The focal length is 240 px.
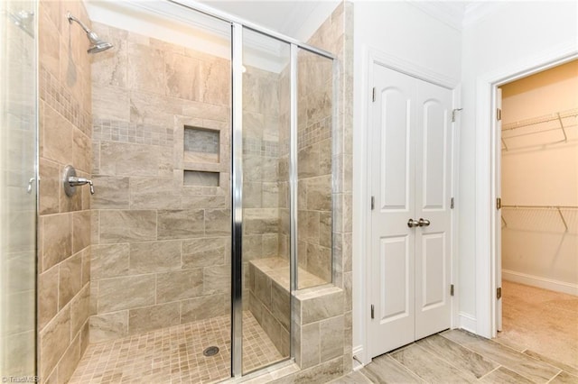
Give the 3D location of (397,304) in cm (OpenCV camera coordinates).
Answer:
(80, 82, 178)

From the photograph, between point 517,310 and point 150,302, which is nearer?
point 150,302

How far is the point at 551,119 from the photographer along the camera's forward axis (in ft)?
9.50

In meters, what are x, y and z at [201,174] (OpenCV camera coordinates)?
(-0.79, -0.16, 2.21)

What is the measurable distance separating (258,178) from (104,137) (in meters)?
1.26

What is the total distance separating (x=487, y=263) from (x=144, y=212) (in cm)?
274

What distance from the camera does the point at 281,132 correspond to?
5.57 ft

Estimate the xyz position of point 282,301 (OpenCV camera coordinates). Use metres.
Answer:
(-0.04, 0.73, 1.61)

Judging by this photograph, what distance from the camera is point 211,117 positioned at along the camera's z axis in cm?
218

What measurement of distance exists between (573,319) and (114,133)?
4.19 metres

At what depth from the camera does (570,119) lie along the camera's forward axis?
2773 mm

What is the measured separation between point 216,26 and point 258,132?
1.21 m

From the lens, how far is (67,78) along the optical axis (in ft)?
4.63

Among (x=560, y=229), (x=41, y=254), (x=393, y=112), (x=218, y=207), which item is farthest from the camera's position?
(x=560, y=229)

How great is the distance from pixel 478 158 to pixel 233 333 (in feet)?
7.25

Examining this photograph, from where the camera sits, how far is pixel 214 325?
2080mm

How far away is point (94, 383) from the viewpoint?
1.41 metres

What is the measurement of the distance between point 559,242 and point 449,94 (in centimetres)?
249

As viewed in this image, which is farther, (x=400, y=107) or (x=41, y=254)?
(x=400, y=107)

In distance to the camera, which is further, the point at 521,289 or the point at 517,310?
the point at 521,289

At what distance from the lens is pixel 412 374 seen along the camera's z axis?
1516 millimetres

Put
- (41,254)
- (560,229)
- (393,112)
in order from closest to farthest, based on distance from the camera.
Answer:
(41,254)
(393,112)
(560,229)

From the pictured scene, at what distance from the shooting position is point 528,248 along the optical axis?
3.12 meters
